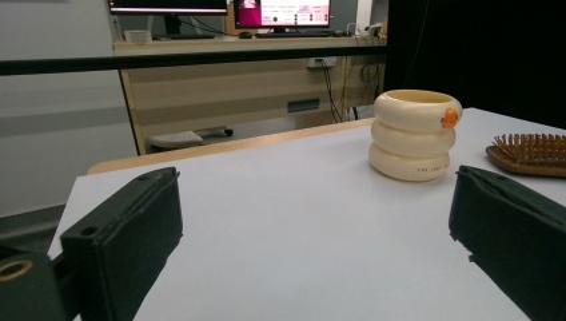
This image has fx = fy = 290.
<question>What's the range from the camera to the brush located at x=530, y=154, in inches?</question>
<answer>Roughly 14.9 in from the viewpoint.</answer>
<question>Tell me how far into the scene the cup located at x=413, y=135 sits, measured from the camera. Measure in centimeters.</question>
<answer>Somewhere near 33.8 cm.</answer>
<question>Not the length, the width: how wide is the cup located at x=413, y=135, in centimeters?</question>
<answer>About 9.8 cm.</answer>
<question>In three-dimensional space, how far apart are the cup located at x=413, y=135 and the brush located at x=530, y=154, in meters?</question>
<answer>They're about 0.180 m apart.</answer>
